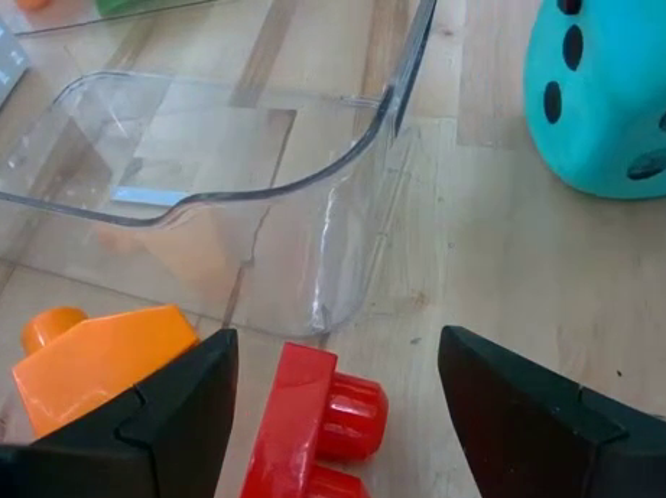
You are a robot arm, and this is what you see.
If a loop walks image rows from top to bottom, which of the orange brick @ (100, 354) or the red brick @ (314, 442) does it hit first?
[A] the orange brick [B] the red brick
-> A
For a narrow frame that holds only half the photo, right or left, which half should go in so the orange brick @ (100, 354) is excluded?
[A] left [B] right
-> B
To slide the red brick @ (314, 442) away from the orange brick @ (100, 354), which way do I push it, right or left, from the camera's view?
[A] left [B] right
-> B
